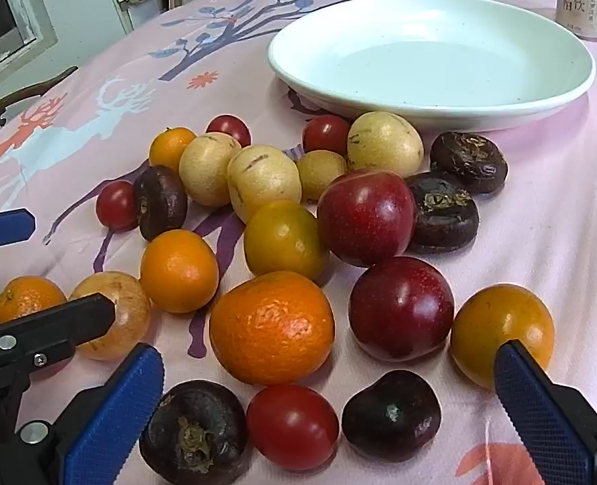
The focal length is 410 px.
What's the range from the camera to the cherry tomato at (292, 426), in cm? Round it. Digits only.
12
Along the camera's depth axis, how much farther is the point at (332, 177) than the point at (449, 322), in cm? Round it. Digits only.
7
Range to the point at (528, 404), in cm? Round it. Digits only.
8
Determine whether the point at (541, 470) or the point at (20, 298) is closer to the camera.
point at (541, 470)
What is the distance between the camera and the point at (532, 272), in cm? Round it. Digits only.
16
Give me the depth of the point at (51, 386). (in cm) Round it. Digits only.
17
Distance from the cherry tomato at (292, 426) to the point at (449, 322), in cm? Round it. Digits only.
6
